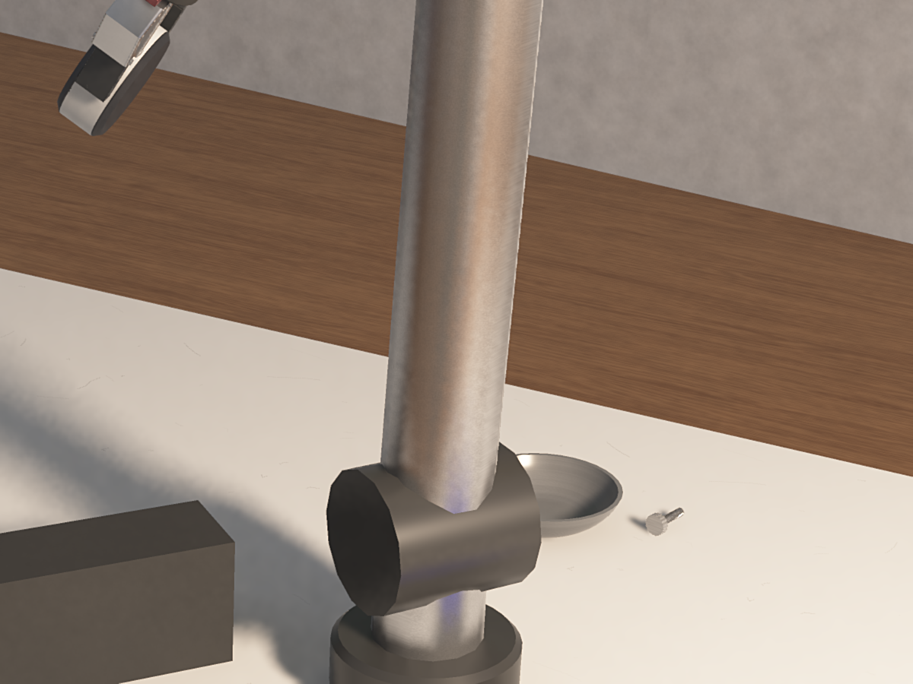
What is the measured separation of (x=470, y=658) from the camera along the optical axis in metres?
1.339

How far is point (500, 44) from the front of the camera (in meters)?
1.190

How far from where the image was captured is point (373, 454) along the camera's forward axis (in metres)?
1.659

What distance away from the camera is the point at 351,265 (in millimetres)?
4127

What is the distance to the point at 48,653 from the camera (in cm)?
133.4

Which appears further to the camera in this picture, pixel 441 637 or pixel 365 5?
pixel 365 5

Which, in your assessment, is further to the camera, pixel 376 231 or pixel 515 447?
pixel 376 231

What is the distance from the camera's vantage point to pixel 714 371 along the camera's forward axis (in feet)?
12.418

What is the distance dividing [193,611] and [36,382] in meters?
0.420

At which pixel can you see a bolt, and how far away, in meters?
[661,521], 1.560 meters

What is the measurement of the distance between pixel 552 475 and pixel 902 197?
9.419 feet

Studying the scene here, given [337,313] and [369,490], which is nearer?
[369,490]

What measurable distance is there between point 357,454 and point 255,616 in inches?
9.39

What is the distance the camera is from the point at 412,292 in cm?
125.4

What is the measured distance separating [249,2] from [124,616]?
373.0cm

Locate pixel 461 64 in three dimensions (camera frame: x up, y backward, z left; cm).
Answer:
(13.6, -119.3, -0.2)

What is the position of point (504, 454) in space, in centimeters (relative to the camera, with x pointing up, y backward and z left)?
(-6.2, -133.4, -2.6)

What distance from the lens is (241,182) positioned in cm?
449.4
